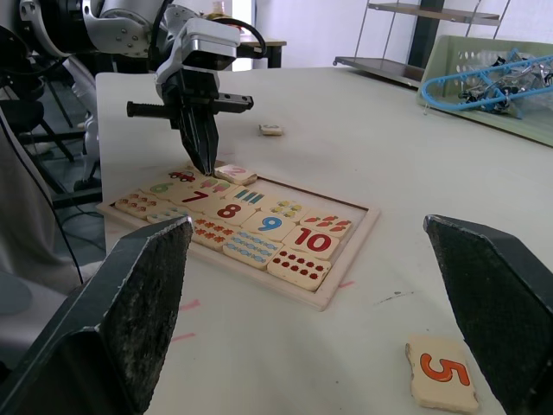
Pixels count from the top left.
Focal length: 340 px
Can you tell me whether the spot at pixel (168, 100) or the spot at pixel (259, 266) is closer to the camera? Answer in a sentence. Of the spot at pixel (168, 100) and the spot at pixel (259, 266), nearest the camera position is the spot at pixel (259, 266).
Figure out whether the spot at pixel (520, 53) or the spot at pixel (441, 232) is nearer the camera. Answer in a sentence. Depth-wise, of the spot at pixel (441, 232) and the spot at pixel (520, 53), the nearer is the spot at pixel (441, 232).
From the camera's point of view, is the spot at pixel (422, 40) more than 0.4 metres away? Yes
How far does the spot at pixel (168, 100) sit from the spot at pixel (220, 56)? Answer in a sentence. The 3D distance between the spot at pixel (220, 56) and the spot at pixel (168, 100) comes to 0.08 metres.
How far is the spot at pixel (201, 198) located from the spot at pixel (259, 266)? Answer in a sentence. The real-world distance between the spot at pixel (201, 198) and the spot at pixel (259, 266) is approximately 0.10 metres.
How far does the spot at pixel (220, 56) lie from the point of view of this shot? Answer in a sentence. In this image, the depth of the spot at pixel (220, 56) is roughly 0.29 metres.
